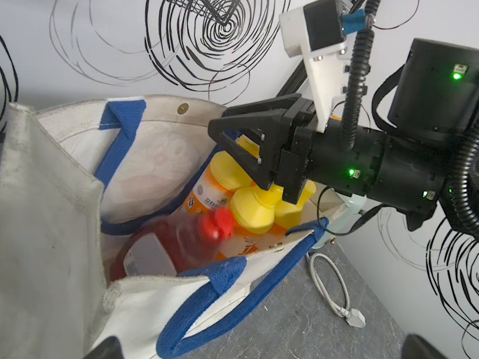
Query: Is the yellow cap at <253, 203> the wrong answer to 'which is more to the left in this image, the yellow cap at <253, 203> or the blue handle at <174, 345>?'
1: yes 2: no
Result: 1
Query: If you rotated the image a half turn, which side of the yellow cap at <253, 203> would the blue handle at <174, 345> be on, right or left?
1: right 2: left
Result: 1
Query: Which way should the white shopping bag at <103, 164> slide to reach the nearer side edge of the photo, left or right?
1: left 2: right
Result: 1
